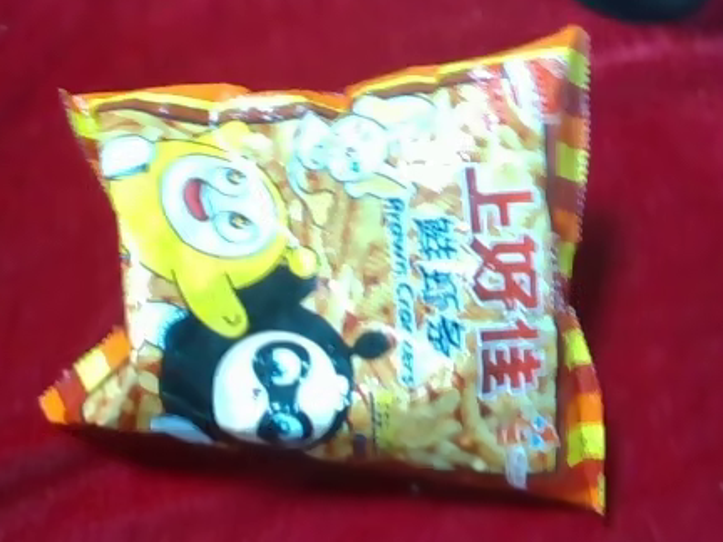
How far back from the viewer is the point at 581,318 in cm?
41.1

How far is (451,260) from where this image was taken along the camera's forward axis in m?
0.34

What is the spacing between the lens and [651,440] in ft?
1.26

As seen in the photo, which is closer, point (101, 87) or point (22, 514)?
point (22, 514)

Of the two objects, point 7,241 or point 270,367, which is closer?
point 270,367

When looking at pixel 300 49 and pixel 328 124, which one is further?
pixel 300 49

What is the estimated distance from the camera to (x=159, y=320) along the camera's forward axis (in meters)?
0.34

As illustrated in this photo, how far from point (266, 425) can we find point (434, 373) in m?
0.06

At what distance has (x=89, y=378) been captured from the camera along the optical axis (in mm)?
361

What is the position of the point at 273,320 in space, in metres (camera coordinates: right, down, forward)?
(-0.030, 0.017, 0.349)

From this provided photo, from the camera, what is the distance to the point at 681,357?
0.40m

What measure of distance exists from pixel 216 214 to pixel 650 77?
0.748 ft

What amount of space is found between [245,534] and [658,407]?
0.541 feet

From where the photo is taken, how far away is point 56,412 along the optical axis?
1.201 ft

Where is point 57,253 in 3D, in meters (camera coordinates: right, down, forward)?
(-0.124, -0.007, 0.415)

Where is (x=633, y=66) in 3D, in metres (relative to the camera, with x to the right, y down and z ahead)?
(0.127, -0.096, 0.479)

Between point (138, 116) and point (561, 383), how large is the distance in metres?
0.18

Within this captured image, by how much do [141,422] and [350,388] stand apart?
2.80 inches

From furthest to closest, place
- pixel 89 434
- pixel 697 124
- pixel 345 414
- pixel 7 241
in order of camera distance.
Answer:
pixel 697 124
pixel 7 241
pixel 89 434
pixel 345 414

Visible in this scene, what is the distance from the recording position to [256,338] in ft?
1.13

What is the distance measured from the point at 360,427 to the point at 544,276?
0.08 metres

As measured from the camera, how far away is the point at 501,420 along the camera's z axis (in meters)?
0.34

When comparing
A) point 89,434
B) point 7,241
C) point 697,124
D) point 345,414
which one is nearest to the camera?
point 345,414
